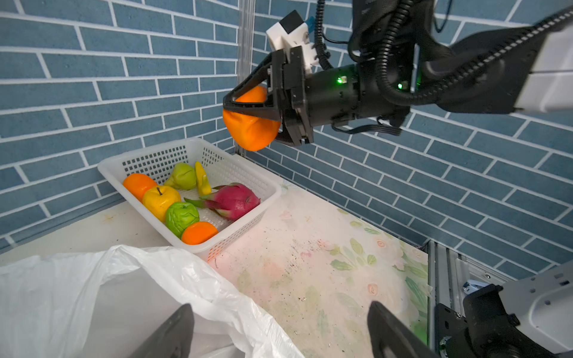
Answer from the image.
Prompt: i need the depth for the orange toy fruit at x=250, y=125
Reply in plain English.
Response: The distance between the camera and the orange toy fruit at x=250, y=125 comes out to 239 mm.

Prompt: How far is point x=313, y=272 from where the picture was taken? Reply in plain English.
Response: Point x=313, y=272 lies at roughly 451 mm from the camera.

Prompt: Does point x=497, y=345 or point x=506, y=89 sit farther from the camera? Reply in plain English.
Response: Given point x=497, y=345 and point x=506, y=89, the farther one from the lens is point x=497, y=345.

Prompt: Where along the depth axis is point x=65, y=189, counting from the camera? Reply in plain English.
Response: From the look of it, point x=65, y=189 is 433 mm from the camera.

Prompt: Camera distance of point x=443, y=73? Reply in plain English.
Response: Seen from the camera, point x=443, y=73 lies at a depth of 155 mm.

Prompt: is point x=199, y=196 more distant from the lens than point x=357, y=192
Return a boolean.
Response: False

